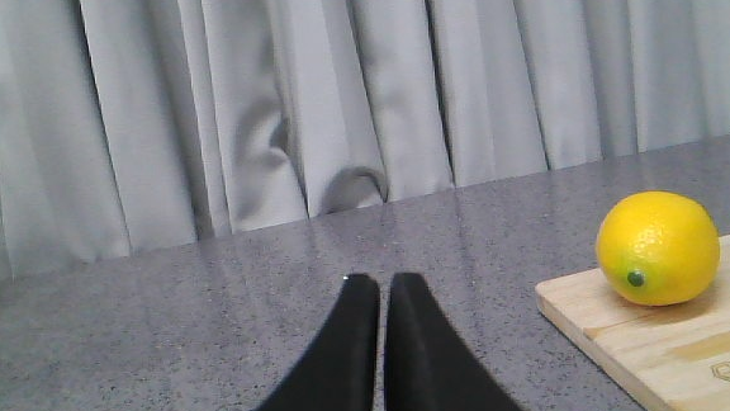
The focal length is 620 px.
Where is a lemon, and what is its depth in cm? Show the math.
Pixel: (658, 237)
Opposite edges: (657, 190), (657, 305)
Span in the image = 305 - 190 = 115 px
Actual span ≈ 6.7 cm
Distance from the camera = focal length * actual span / span in the image = 620 * 6.7 / 115 = 36.1 cm
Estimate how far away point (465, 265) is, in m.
0.528
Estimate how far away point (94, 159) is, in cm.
68.9
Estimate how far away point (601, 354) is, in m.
0.345
